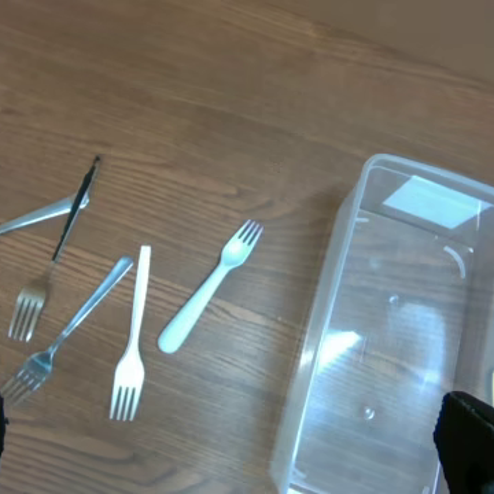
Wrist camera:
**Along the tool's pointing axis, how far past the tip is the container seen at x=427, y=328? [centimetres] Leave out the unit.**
31.2

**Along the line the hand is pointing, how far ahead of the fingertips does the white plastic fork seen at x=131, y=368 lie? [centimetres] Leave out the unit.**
26.0

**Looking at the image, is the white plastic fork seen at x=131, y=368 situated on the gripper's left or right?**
left

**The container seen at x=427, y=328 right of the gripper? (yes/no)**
yes

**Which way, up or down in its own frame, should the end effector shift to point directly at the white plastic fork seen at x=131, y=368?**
down

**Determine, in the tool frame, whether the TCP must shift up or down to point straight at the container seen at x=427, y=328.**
down

